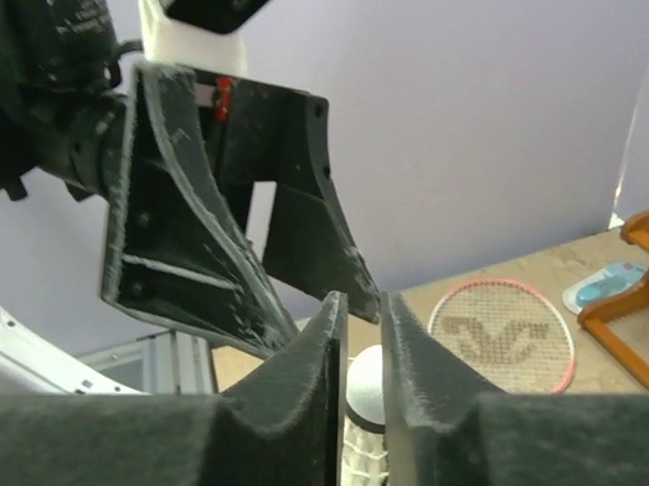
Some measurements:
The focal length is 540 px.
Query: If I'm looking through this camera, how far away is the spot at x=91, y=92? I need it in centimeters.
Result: Roughly 27.4cm.
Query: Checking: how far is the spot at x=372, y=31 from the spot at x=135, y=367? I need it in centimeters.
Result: Roughly 55.7cm.
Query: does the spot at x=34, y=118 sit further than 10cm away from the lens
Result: Yes.
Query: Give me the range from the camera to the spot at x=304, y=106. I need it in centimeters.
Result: Roughly 27.8cm.
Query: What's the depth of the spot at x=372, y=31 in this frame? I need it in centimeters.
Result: Roughly 66.3cm.
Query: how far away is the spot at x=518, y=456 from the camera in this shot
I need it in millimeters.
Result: Roughly 31mm.
